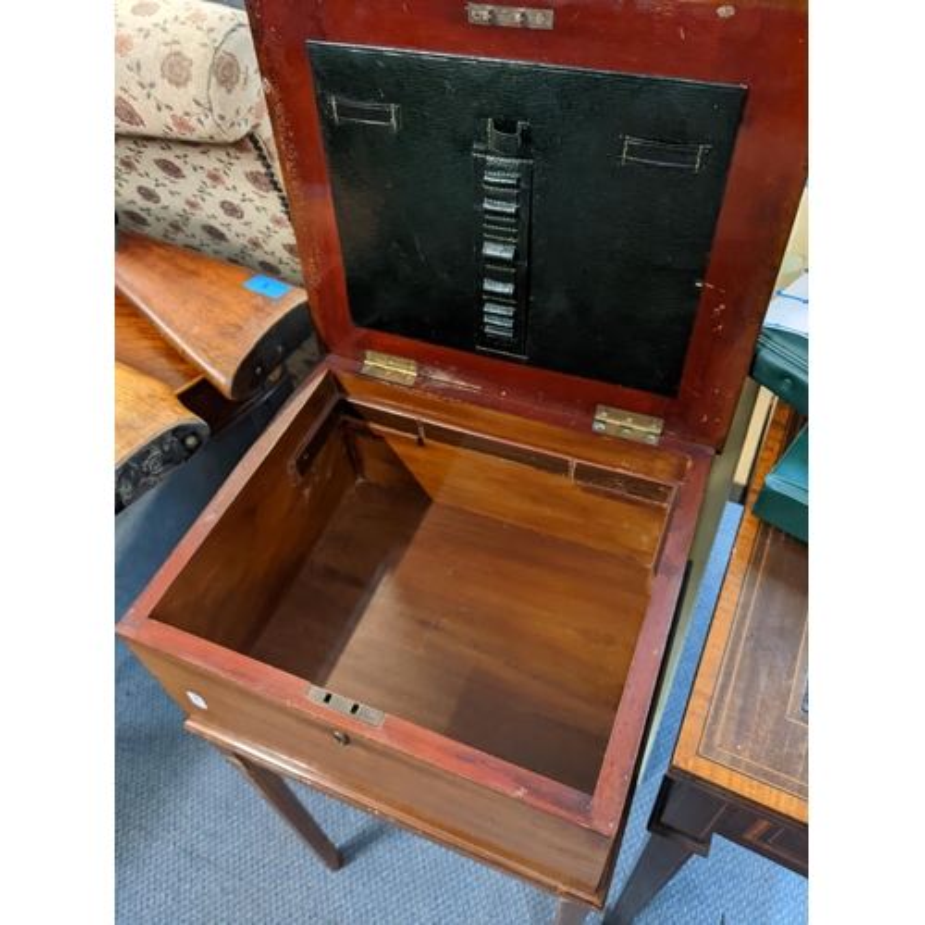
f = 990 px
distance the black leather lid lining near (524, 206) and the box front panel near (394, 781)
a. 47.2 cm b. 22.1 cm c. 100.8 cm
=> a. 47.2 cm
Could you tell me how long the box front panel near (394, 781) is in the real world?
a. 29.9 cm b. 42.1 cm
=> b. 42.1 cm
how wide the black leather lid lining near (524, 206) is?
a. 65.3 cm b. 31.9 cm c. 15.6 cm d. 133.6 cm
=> b. 31.9 cm
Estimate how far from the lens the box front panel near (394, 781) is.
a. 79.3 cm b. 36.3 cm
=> a. 79.3 cm
